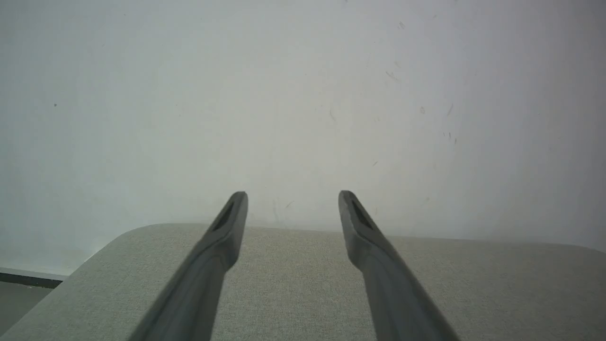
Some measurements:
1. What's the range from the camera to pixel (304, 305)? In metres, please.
The depth is 0.288 m.
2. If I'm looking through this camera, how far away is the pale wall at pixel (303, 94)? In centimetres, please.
Depth: 50.8 cm.
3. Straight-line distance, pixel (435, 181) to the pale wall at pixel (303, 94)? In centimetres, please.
Straight line: 38.6 cm.
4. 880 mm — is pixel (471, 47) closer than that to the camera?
yes
